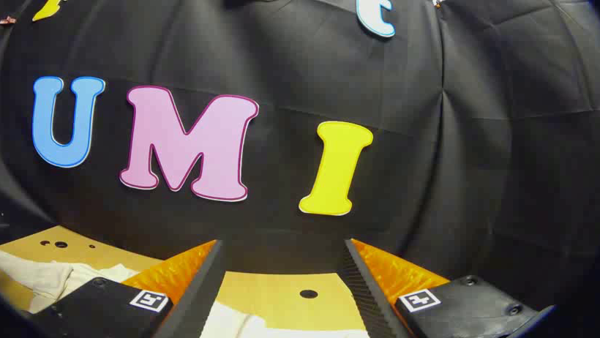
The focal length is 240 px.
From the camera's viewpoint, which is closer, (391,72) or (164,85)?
(164,85)

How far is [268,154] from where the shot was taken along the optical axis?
62.4 cm

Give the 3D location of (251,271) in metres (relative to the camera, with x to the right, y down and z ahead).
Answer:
(-0.152, 0.396, 0.707)

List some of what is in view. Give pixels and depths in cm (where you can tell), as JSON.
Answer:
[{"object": "cloth", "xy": [45, 277]}, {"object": "table", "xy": [271, 292], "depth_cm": 61.4}]

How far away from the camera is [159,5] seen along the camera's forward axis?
45.9 cm

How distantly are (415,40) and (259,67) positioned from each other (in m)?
0.645

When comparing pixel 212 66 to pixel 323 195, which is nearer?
pixel 212 66

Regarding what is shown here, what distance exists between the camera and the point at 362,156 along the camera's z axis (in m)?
0.700

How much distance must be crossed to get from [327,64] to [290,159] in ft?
1.110

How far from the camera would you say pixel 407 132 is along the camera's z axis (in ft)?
2.384

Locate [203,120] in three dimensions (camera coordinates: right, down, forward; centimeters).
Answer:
(-25.2, -14.0, 56.0)

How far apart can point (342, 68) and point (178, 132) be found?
525 millimetres

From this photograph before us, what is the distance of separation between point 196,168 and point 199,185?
0.171 feet

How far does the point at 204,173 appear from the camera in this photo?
0.585m

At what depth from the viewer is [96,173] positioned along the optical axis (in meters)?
0.514

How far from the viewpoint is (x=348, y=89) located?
656mm

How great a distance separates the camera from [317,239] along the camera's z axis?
0.729 metres
